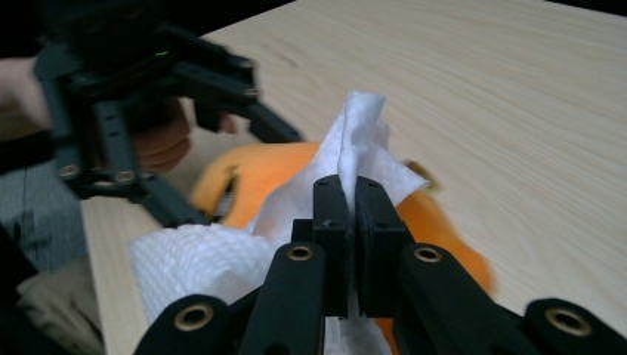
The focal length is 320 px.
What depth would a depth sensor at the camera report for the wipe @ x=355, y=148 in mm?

About 101 mm from the camera.

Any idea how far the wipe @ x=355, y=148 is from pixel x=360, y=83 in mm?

Somewhere around 269 mm.

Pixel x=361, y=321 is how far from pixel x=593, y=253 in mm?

Estimated: 189 mm.

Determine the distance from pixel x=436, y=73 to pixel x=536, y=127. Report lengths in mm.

approx 116 mm

